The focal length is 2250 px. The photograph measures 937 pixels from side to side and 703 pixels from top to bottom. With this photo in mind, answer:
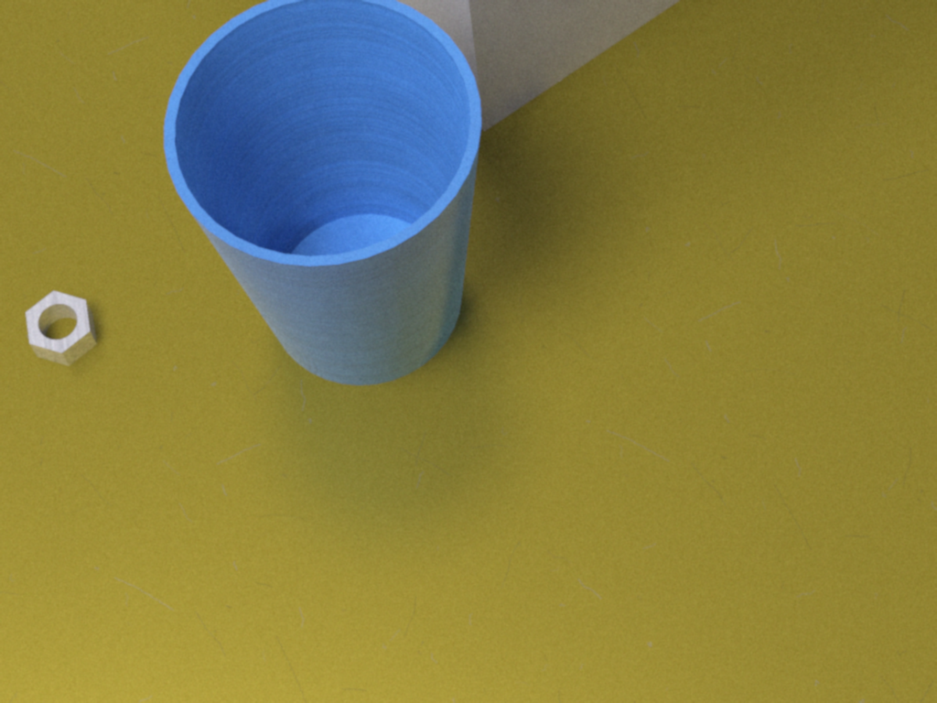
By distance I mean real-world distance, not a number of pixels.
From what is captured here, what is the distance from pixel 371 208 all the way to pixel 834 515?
0.176 metres

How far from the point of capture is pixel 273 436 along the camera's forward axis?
2.284 ft

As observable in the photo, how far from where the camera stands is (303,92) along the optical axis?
0.666 metres

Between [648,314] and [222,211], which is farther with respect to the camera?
[648,314]

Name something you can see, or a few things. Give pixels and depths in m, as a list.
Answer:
- cup (334,176): 0.703 m

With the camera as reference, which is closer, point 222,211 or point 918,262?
point 222,211

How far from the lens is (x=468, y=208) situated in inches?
24.92

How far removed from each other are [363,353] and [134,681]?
0.119 metres

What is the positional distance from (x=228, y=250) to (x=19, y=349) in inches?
5.23

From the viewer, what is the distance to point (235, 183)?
26.30 inches

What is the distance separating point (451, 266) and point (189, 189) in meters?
0.082

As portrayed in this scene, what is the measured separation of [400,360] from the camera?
68.6cm

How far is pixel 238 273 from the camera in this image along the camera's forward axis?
0.632 meters

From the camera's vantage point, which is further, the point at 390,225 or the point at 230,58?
the point at 390,225

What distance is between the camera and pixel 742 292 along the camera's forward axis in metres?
0.706

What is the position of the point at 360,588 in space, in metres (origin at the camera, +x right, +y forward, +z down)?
(-0.032, 0.674, 0.071)

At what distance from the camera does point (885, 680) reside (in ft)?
2.136

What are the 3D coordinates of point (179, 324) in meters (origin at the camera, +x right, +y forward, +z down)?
(-0.092, 0.715, -0.009)
